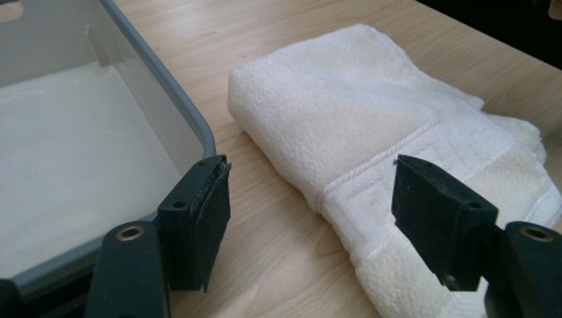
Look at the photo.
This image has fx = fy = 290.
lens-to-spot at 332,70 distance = 23 centimetres
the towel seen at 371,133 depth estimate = 19 centimetres
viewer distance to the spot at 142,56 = 17 centimetres
